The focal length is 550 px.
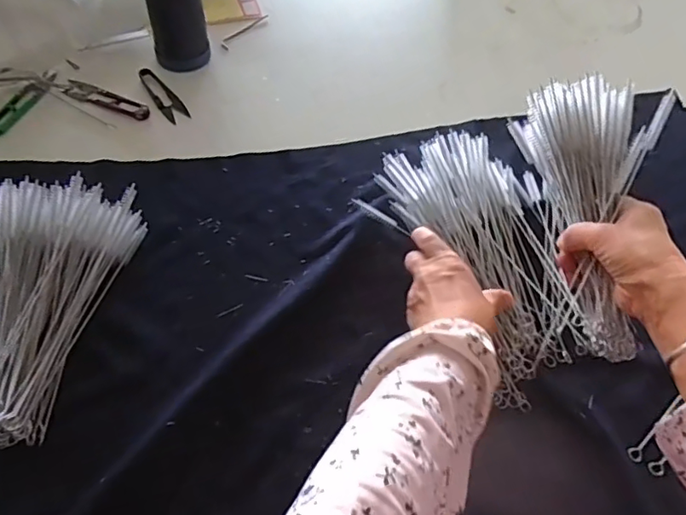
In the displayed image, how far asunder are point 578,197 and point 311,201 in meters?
0.256

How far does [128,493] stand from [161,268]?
0.656 ft

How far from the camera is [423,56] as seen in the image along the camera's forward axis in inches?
29.26

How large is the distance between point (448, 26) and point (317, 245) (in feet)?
1.395

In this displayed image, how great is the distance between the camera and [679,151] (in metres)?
0.674

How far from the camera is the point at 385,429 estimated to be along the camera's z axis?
0.304 meters

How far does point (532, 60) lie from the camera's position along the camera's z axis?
758mm

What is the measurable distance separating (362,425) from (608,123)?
338 millimetres

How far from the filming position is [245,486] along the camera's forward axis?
42.5cm

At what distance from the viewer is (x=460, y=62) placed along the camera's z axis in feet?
2.433

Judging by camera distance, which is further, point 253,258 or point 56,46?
point 56,46

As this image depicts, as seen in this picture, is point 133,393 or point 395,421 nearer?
point 395,421

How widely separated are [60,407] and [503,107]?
22.81 inches

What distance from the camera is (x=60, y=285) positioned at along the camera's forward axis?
0.474 m

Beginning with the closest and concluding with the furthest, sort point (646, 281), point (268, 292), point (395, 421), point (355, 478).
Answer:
1. point (355, 478)
2. point (395, 421)
3. point (646, 281)
4. point (268, 292)

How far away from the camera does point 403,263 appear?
0.515 metres

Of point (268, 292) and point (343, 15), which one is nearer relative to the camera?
point (268, 292)

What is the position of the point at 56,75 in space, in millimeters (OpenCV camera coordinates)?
(-341, -217, 647)

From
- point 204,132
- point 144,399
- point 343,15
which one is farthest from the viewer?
point 343,15

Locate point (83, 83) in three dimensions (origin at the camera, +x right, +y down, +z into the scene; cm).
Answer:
(-30.9, -20.7, 64.6)

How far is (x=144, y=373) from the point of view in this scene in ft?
1.514

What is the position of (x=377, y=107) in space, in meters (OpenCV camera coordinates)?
(0.041, -0.185, 0.683)

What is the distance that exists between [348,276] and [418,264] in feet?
0.232
